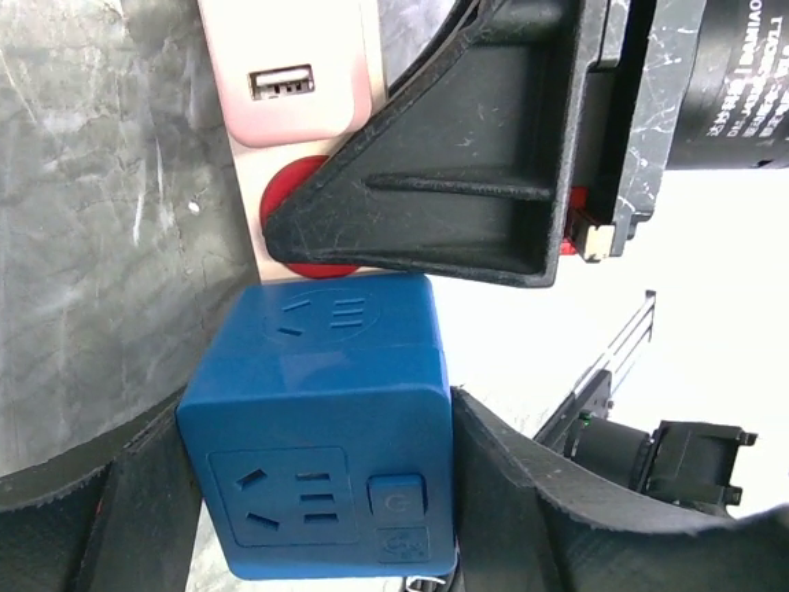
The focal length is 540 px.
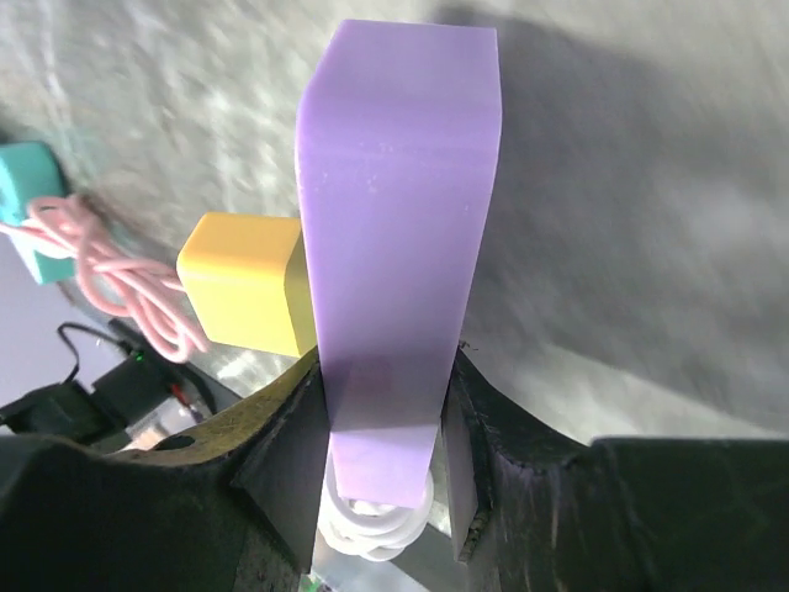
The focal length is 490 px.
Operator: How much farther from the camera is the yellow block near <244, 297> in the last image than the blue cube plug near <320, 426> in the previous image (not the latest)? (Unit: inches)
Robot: 0.8 in
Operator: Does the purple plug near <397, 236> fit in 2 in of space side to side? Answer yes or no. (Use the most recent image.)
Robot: yes
